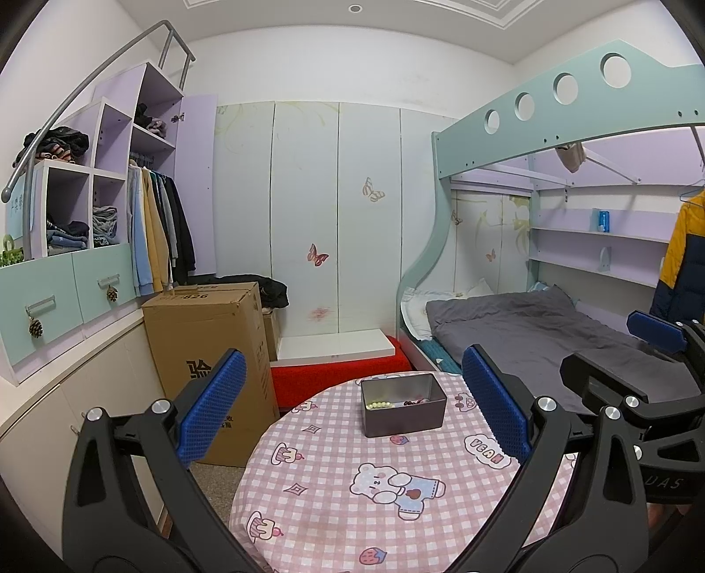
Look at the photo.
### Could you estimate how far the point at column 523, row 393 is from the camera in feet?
0.2

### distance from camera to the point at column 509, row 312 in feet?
4.6

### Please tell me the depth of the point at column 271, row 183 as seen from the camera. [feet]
4.9

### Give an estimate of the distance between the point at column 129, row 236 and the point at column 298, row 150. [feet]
3.4

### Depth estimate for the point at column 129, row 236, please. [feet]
2.8

